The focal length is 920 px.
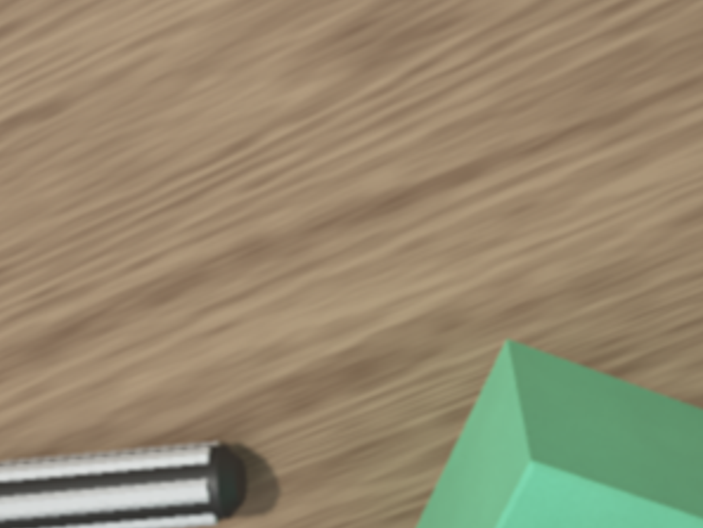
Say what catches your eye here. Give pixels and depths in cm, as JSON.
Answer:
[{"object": "screwdriver", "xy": [46, 498], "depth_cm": 18.7}]

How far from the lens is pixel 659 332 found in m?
0.182

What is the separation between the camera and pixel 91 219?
182 mm

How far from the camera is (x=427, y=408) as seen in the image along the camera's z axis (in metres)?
0.192

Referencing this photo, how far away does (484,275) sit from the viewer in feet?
0.592

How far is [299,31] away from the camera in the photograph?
16.7cm
